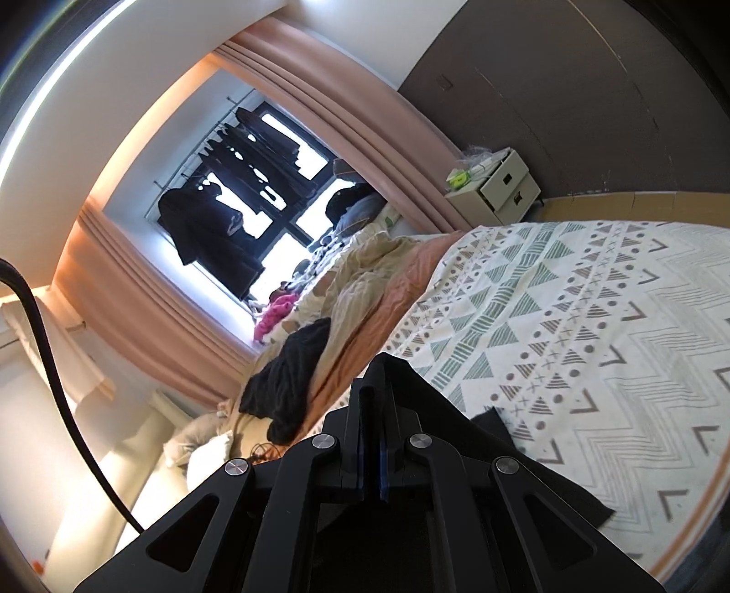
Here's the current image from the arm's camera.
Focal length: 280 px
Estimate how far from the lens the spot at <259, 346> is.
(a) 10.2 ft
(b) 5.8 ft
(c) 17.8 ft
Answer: (b)
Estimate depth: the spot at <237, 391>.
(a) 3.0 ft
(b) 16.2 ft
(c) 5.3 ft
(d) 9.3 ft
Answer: (c)
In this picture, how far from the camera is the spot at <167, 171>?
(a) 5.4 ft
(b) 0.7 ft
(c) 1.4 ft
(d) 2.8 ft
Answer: (a)
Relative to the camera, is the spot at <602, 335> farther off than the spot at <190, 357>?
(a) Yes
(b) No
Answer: (b)
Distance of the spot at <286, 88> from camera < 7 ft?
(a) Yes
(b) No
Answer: (a)
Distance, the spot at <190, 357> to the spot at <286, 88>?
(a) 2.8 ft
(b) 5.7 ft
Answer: (b)
